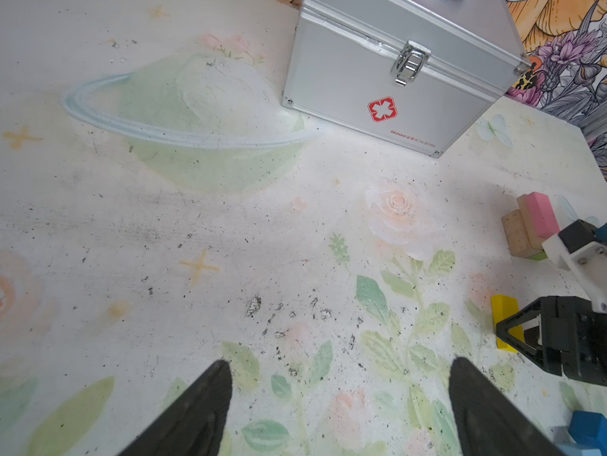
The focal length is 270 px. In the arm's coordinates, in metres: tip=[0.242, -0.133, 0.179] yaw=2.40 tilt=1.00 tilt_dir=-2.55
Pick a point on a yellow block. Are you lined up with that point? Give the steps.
Yellow block: pixel (503, 303)
Where the gripper would land if lowered straight down: (270, 379)
Offset right in the picture ~ 0.286 m
Offset up in the picture ~ 0.079 m
Picture right, in the arm's axes = (cos(yaw), sin(yaw)) = (cos(2.40), sin(2.40)) = (-0.737, 0.675)
Picture up, in the arm's axes = (-sin(yaw), cos(yaw)) = (-0.675, -0.737)
Move = offset right * picture right + offset up * picture up = 0.286 * (-0.737, 0.675) + 0.079 * (-0.675, -0.737) = (-0.264, 0.135) m
Goal = tip + move = (0.242, -0.133) + (-0.264, 0.135) = (-0.022, 0.002) m
Length of the move = sqrt((-0.264)**2 + 0.135**2) = 0.297 m
Lined up (within 0.02 m)? 0.297 >= 0.02, so no
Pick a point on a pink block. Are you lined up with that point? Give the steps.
Pink block: pixel (541, 209)
Where the gripper would land if lowered straight down: (270, 379)
Offset right in the picture ~ 0.335 m
Offset up in the picture ~ 0.191 m
Picture right, in the arm's axes = (cos(yaw), sin(yaw)) = (cos(2.40), sin(2.40)) = (-0.737, 0.675)
Picture up, in the arm's axes = (-sin(yaw), cos(yaw)) = (-0.675, -0.737)
Move = offset right * picture right + offset up * picture up = 0.335 * (-0.737, 0.675) + 0.191 * (-0.675, -0.737) = (-0.376, 0.085) m
Goal = tip + move = (0.242, -0.133) + (-0.376, 0.085) = (-0.134, -0.048) m
Length of the move = sqrt((-0.376)**2 + 0.085**2) = 0.385 m
Lined up (within 0.02 m)? 0.385 >= 0.02, so no
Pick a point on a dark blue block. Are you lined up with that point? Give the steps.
Dark blue block: pixel (591, 430)
Where the gripper would land if lowered straight down: (270, 379)
Offset right in the picture ~ 0.355 m
Offset up in the picture ~ -0.049 m
Picture right, in the arm's axes = (cos(yaw), sin(yaw)) = (cos(2.40), sin(2.40)) = (-0.737, 0.675)
Picture up, in the arm's axes = (-sin(yaw), cos(yaw)) = (-0.675, -0.737)
Move = offset right * picture right + offset up * picture up = 0.355 * (-0.737, 0.675) + (-0.049) * (-0.675, -0.737) = (-0.229, 0.276) m
Goal = tip + move = (0.242, -0.133) + (-0.229, 0.276) = (0.013, 0.143) m
Length of the move = sqrt((-0.229)**2 + 0.276**2) = 0.359 m
Lined up (within 0.02 m)? 0.359 >= 0.02, so no
